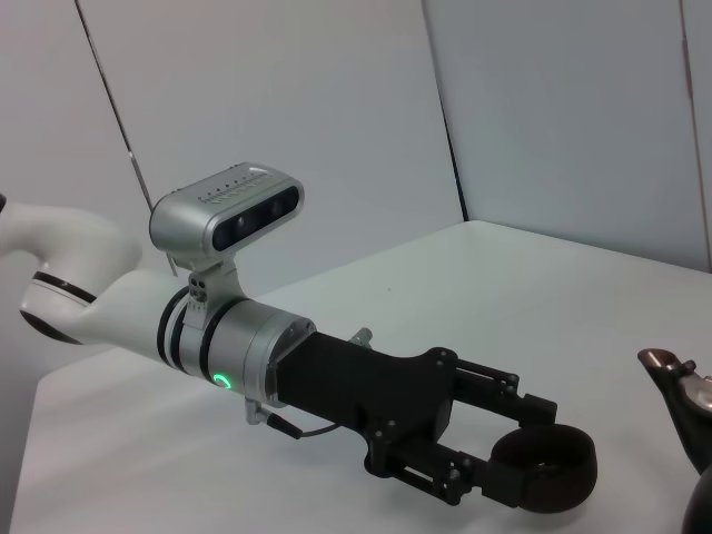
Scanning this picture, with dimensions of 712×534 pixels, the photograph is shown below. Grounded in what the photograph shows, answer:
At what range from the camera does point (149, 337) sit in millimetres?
418

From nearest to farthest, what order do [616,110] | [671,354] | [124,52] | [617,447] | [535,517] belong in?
1. [671,354]
2. [535,517]
3. [617,447]
4. [616,110]
5. [124,52]

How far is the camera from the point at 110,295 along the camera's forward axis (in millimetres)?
434

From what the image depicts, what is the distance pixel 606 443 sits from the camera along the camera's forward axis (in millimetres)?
417

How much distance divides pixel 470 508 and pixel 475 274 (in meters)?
0.391

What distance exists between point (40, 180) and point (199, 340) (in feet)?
1.477

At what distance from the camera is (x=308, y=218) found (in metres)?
0.871

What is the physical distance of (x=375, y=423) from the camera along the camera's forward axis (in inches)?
13.87

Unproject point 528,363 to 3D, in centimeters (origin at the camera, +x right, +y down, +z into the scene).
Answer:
(13.1, 7.5, 53.4)

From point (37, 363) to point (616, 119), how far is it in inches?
26.82

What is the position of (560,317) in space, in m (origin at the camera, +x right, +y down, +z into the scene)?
(0.173, 0.043, 0.596)

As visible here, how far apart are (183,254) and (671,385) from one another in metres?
0.253

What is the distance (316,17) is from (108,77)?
0.252 metres

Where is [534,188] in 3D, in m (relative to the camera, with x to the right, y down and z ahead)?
(0.204, -0.095, 0.806)

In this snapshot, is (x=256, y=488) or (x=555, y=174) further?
(x=555, y=174)

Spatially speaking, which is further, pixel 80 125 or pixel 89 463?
pixel 80 125

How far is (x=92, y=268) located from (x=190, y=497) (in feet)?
0.562

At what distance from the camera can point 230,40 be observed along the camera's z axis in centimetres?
78.5

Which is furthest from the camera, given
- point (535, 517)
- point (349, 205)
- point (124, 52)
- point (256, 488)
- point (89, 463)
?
point (349, 205)

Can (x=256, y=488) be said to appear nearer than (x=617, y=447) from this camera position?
No

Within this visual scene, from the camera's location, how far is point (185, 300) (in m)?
0.418

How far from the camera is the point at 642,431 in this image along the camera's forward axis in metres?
0.420

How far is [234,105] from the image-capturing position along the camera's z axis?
803 millimetres
